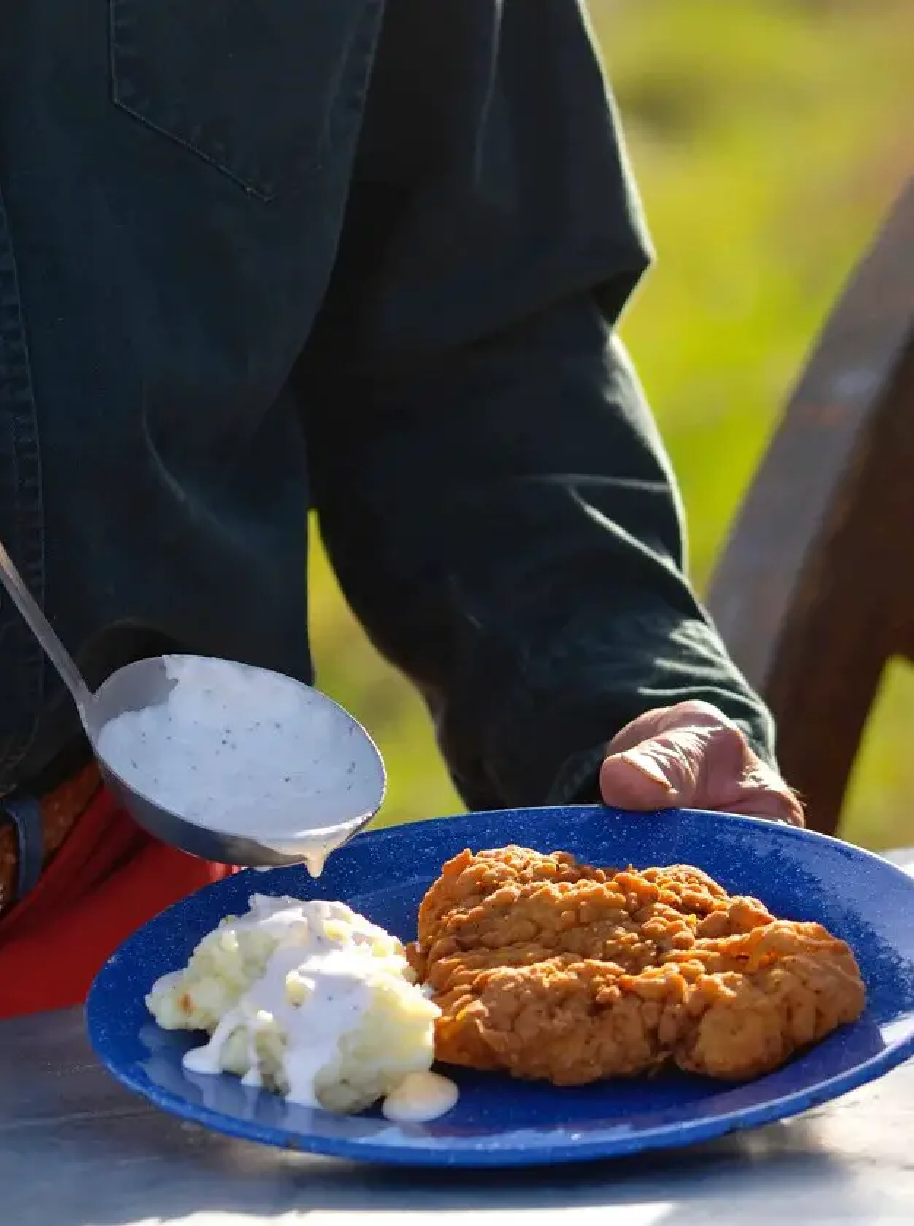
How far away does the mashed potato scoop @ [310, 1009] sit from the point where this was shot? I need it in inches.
about 35.8 in
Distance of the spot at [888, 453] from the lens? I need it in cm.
about 130.6 cm
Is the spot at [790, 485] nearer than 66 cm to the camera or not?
no
